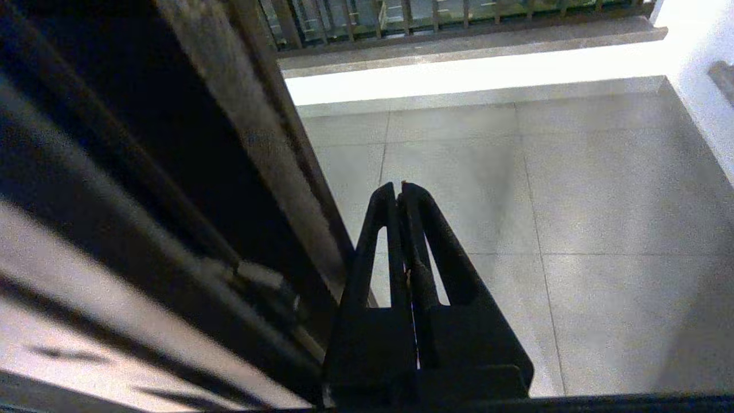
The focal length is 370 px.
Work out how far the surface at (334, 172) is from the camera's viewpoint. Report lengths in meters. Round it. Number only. 1.9
